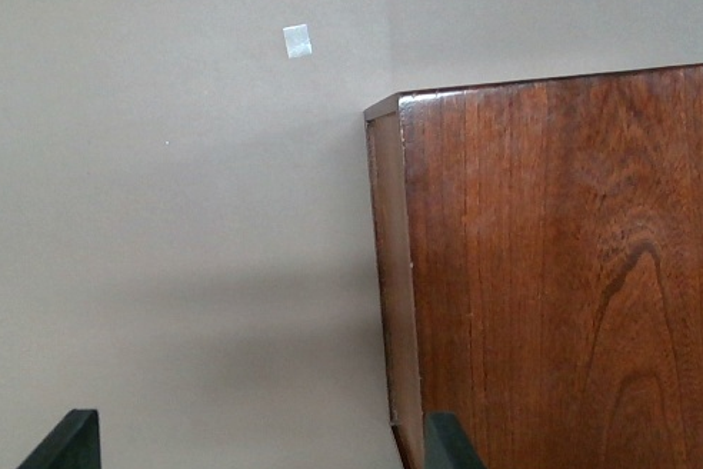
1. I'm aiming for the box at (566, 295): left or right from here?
right
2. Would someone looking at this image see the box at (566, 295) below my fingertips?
no
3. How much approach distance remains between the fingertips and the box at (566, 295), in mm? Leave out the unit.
204
